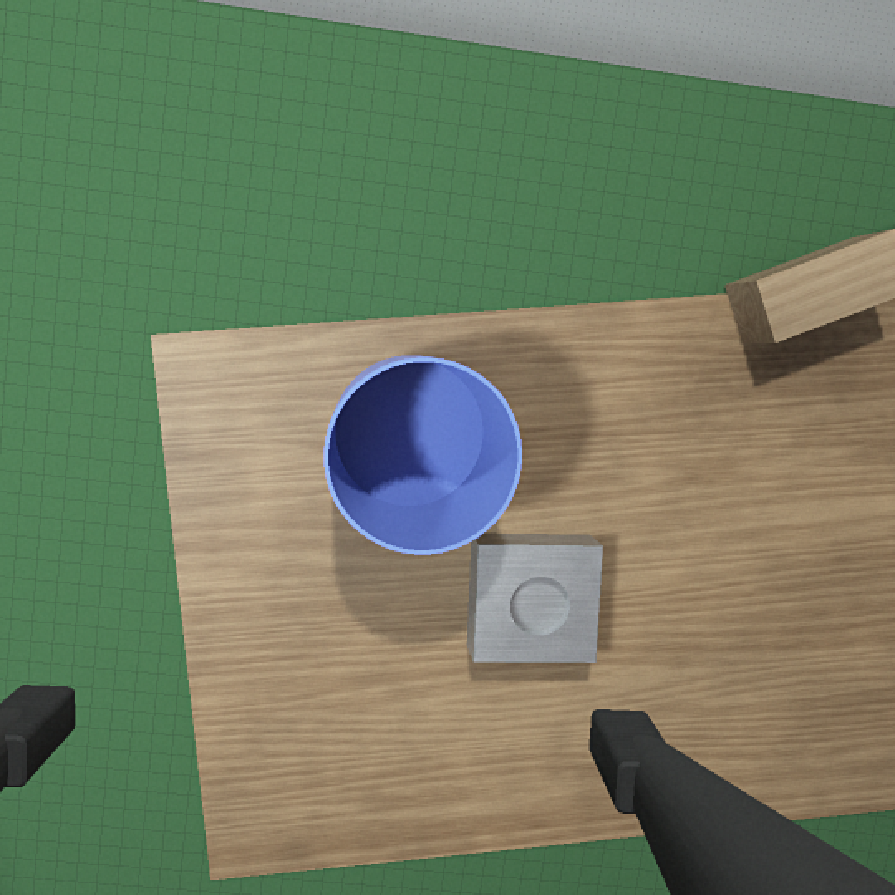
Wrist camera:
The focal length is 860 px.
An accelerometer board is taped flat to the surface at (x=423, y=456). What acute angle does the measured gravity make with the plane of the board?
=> 90 degrees
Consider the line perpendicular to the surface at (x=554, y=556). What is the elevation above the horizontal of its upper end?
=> 90 degrees
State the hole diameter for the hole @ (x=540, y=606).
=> 34 mm
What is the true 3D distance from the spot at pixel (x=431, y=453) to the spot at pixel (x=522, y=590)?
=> 93 mm
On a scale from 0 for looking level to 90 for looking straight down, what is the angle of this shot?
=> 80 degrees
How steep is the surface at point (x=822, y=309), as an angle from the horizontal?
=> 0 degrees
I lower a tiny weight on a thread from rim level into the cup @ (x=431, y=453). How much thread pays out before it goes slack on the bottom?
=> 97 mm
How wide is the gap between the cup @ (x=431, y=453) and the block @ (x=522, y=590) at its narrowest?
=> 26 mm
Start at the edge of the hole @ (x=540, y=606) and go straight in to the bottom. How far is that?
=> 8 mm
